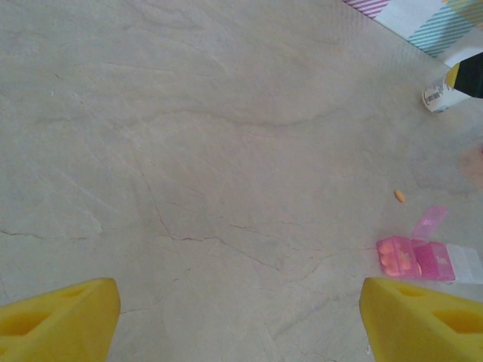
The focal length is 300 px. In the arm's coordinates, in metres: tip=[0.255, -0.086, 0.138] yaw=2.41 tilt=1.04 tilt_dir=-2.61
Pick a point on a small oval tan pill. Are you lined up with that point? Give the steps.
Small oval tan pill: pixel (400, 195)
Going straight down, the gripper lands at: (150, 320)
Gap right in the picture: about 0.277 m
Gap up in the picture: about 0.143 m
Picture right, in the arm's axes = (cos(yaw), sin(yaw)) = (cos(2.41), sin(2.41)) = (-0.744, 0.668)
Picture up, in the arm's axes = (-sin(yaw), cos(yaw)) = (-0.668, -0.744)
Move = gap right * picture right + gap up * picture up = 0.277 * (-0.744, 0.668) + 0.143 * (-0.668, -0.744) = (-0.302, 0.079) m
New position = tip + move = (0.255, -0.086) + (-0.302, 0.079) = (-0.047, -0.007) m
Distance to move = sqrt((-0.302)^2 + 0.079^2) = 0.312 m
Lined up (within 0.02 m)? 0.312 >= 0.02, so no
